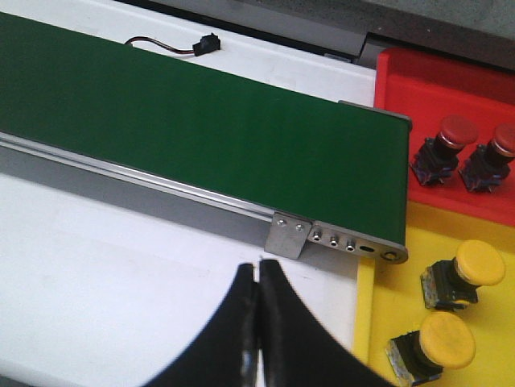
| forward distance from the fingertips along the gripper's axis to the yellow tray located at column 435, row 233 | 26.4 centimeters |
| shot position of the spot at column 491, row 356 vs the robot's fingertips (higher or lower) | lower |
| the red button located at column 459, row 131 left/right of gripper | right |
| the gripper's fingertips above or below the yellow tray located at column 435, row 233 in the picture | below |
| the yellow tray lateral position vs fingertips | 18.4 centimeters right |
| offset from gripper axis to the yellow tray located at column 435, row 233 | 18.4 centimeters right, 11.9 centimeters down |
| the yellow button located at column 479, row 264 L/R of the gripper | right |
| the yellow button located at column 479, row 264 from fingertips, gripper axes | 17.3 centimeters right, 9.5 centimeters down, 16.7 centimeters forward |
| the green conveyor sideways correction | 2.1 centimeters left |
